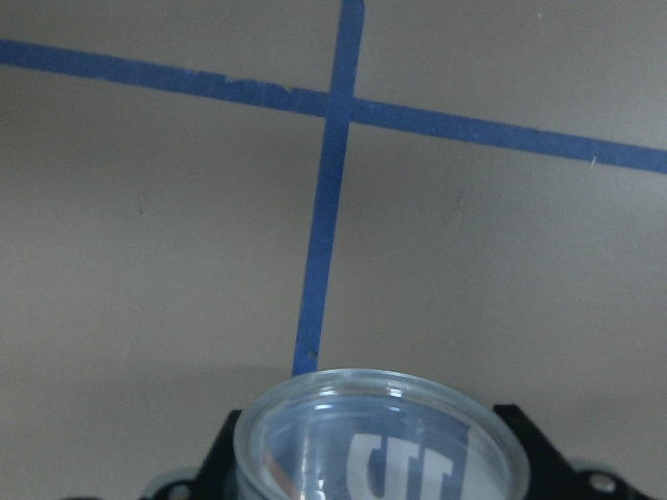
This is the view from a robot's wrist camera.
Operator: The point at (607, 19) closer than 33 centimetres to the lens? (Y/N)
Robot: Y.
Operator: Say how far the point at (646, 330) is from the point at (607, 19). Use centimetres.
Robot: Approximately 13.6 centimetres.
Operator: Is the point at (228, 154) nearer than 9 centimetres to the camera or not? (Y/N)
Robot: N.
